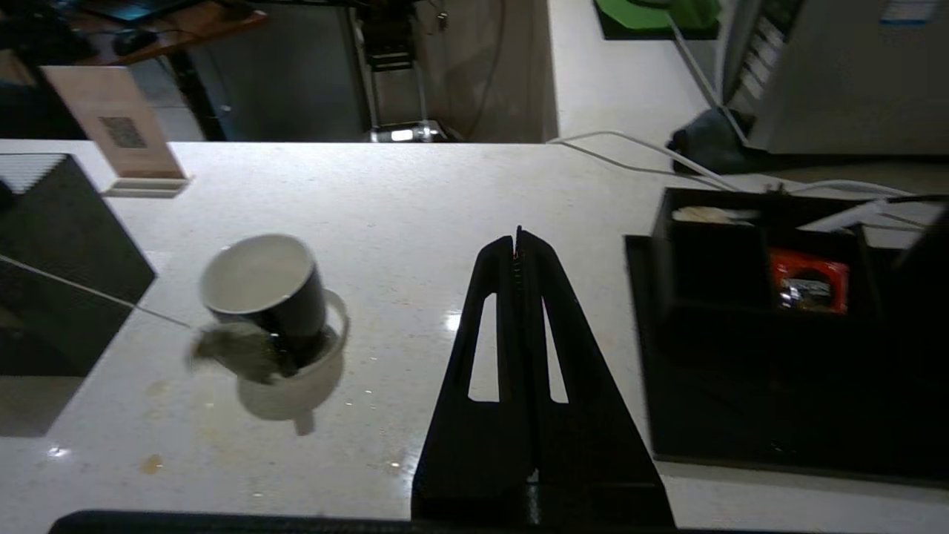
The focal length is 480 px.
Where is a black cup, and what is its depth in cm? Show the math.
Location: (263, 292)
Edge pixels: (211, 258), (325, 307)
Span in the image = √((325 - 211)² + (307 - 258)²) = 124 px
Real span ≈ 10.0 cm
Depth = focal length × real span / span in the image = 480 × 10.0 / 124 = 38.7 cm
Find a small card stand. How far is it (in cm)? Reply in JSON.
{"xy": [127, 141], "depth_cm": 60.5}
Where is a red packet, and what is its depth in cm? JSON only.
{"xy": [808, 277], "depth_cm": 39.6}
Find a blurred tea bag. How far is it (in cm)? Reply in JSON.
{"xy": [233, 348], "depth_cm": 38.0}
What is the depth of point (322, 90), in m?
1.743
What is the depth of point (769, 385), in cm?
36.7
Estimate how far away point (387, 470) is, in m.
0.359
